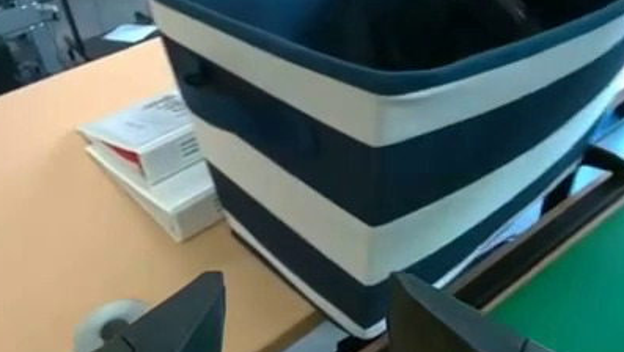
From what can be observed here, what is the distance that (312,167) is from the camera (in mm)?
337

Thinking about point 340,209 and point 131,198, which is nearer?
point 340,209

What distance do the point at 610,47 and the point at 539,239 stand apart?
244 millimetres

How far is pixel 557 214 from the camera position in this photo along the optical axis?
1.852 ft

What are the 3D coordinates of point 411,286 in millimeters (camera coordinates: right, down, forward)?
(18, 21, 96)

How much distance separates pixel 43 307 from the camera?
49.7 cm

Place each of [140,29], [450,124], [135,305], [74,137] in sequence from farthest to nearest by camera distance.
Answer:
[140,29] → [74,137] → [135,305] → [450,124]

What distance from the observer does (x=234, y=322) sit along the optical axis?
0.466 m

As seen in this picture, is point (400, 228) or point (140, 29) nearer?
point (400, 228)

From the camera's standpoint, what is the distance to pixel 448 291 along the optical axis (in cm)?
48.4

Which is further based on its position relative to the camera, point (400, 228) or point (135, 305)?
point (135, 305)

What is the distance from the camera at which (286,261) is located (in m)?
0.463

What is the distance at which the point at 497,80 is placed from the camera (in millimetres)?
284

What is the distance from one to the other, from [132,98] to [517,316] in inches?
26.87

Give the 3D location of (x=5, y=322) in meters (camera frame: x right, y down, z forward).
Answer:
(-0.315, 0.151, 0.482)

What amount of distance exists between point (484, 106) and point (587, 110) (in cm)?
16.0

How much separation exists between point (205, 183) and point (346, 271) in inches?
10.31

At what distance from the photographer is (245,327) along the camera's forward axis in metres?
0.460

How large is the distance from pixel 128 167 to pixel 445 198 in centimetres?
43.7

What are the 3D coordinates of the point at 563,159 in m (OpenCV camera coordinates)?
(0.209, -0.013, 0.451)

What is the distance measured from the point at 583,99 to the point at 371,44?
10.51 inches

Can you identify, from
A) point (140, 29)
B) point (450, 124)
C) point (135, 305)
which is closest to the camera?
point (450, 124)

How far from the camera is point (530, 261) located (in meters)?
0.516
